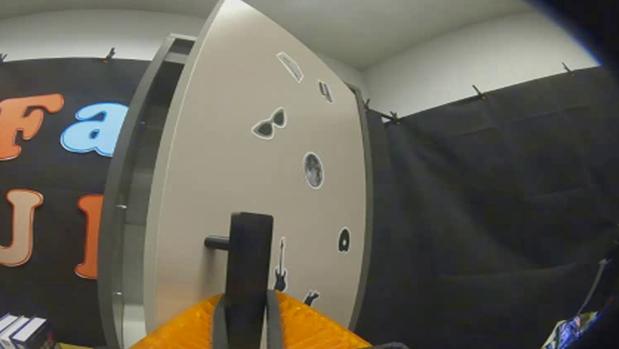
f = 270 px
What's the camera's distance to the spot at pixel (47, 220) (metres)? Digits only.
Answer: 0.503
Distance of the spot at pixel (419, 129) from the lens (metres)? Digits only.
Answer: 1.405
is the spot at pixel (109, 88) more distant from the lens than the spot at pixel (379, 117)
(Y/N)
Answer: N
